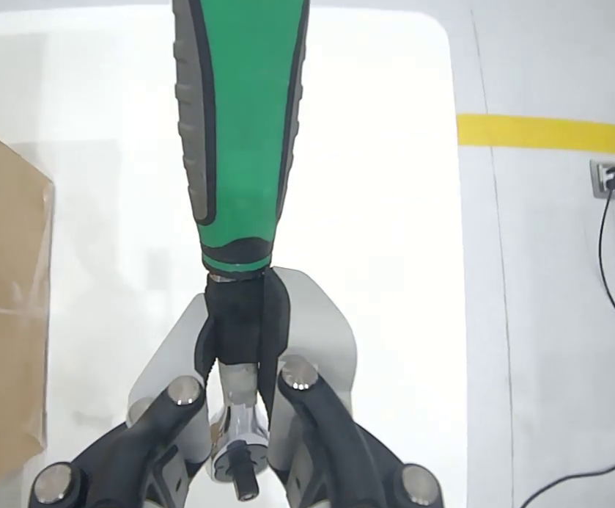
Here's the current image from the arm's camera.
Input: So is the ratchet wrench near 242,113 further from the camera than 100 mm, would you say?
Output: no
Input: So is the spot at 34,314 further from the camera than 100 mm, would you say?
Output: yes
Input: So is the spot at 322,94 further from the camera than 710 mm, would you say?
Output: no
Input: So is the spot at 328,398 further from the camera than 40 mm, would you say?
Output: yes
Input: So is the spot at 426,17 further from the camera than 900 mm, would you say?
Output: no
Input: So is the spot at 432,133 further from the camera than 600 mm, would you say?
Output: no
